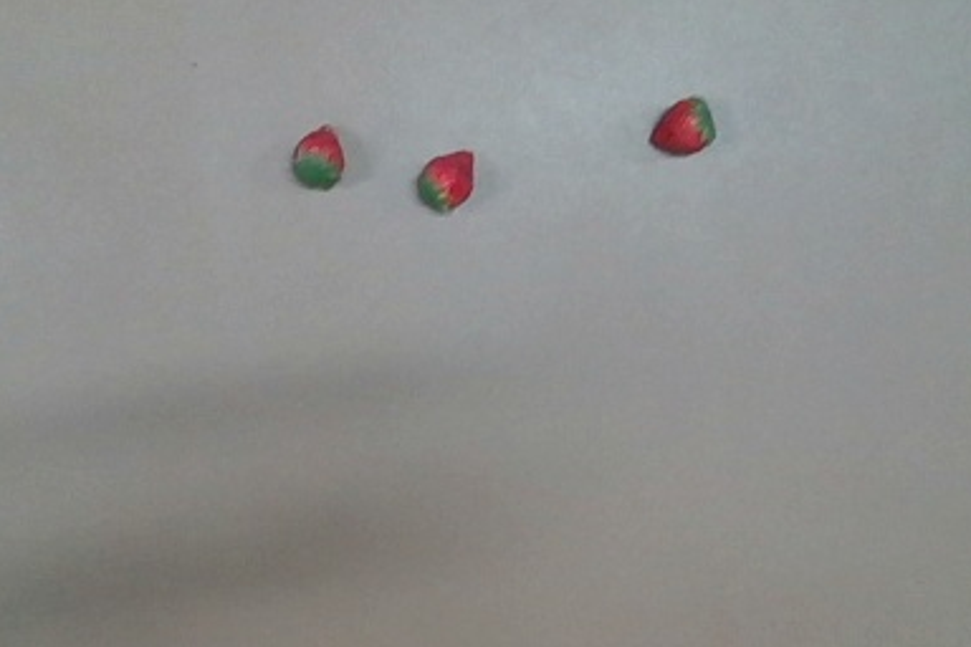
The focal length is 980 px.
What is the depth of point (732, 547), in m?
0.644
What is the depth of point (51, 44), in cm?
59.5
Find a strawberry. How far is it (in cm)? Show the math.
Pixel: (683, 130)
Endpoints: (652, 145), (708, 117)
Size in pixels = sqrt((708 - 652)^2 + (145 - 117)^2) = 63 px
Physical size: about 3.7 cm
Distance from the camera = focal length * physical size / size in pixels = 980 * 3.7 / 63 = 57.6 cm
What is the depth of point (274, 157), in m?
0.607
